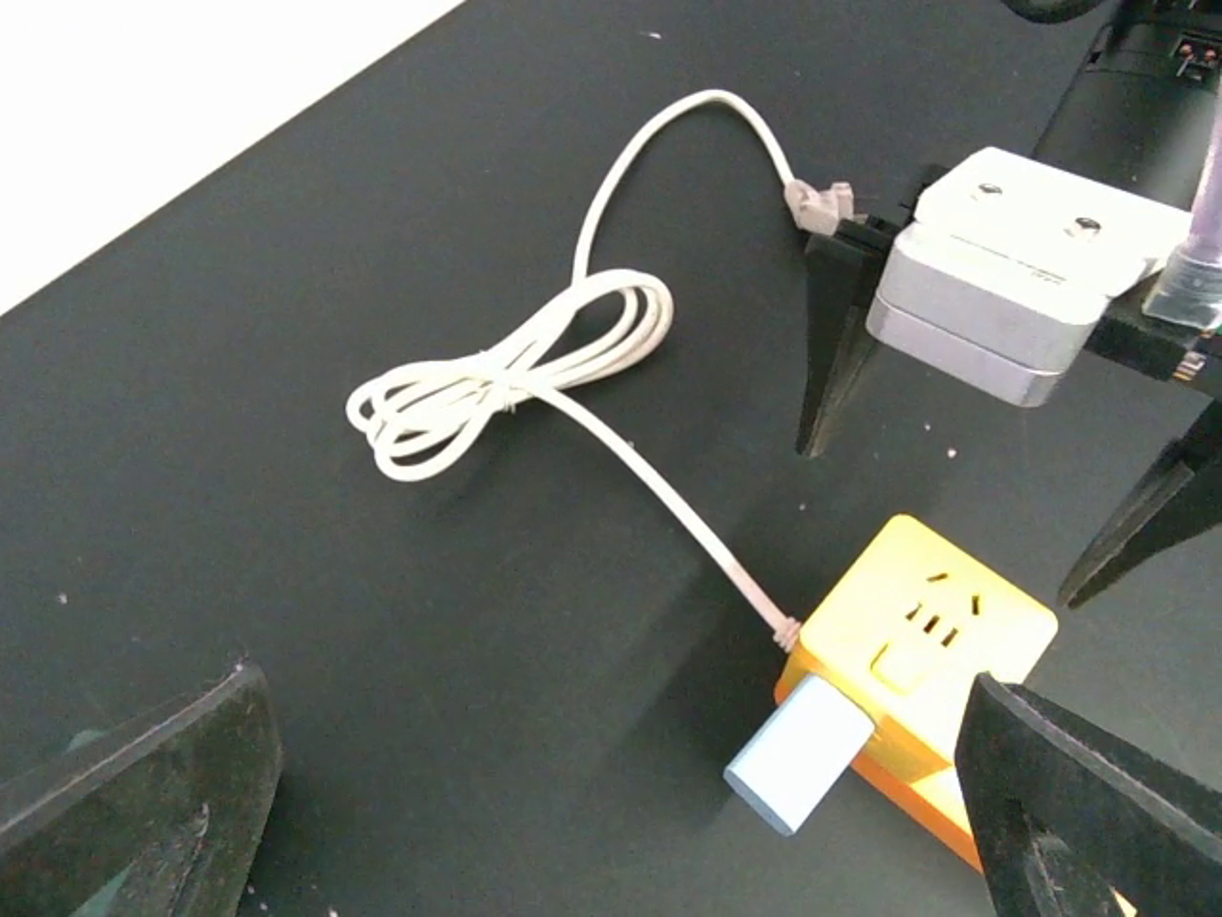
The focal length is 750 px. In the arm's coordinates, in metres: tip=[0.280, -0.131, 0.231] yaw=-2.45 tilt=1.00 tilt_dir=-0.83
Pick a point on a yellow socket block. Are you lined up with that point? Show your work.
Yellow socket block: pixel (919, 619)
Spot straight below the gripper: (664, 859)
Offset right in the picture ≈ 0.084 m
Offset up in the picture ≈ 0.060 m
Picture right, in the arm's axes = (cos(yaw), sin(yaw)) = (cos(-2.45), sin(-2.45)) = (-0.770, -0.638)
Picture up, in the arm's axes = (-sin(yaw), cos(yaw)) = (0.638, -0.770)
Move = offset right × picture right + offset up × picture up = 0.084 × (-0.770, -0.638) + 0.060 × (0.638, -0.770) = (-0.026, -0.100) m
Goal = tip + move = (0.280, -0.131) + (-0.026, -0.100) = (0.254, -0.231) m
Length of the move = √((-0.026)² + (-0.100)²) = 0.103 m
Lined up (within 0.02 m)? 0.103 ≥ 0.02, so no
